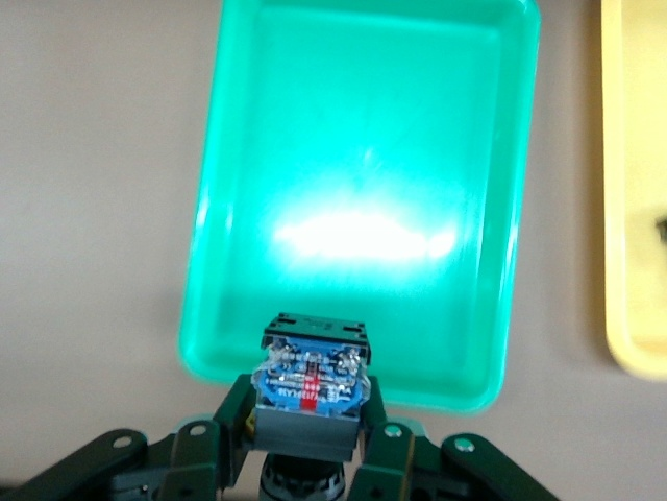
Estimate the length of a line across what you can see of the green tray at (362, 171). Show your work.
Real size ≈ 25.2 cm
Opposite edges: (201, 175), (519, 208)
Apparent size = √((519 − 201)² + (208 − 175)²) = 320 px
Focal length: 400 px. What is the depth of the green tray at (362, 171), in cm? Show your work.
Depth = focal length × real size ÷ apparent size = 400 × 25.2 ÷ 320 = 31.5 cm
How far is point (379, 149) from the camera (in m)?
0.339
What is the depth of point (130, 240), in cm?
34.1
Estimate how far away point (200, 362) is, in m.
0.314
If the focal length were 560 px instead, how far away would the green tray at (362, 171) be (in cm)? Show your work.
Depth = focal length × real size ÷ apparent size = 560 × 25.2 ÷ 320 = 44.1 cm
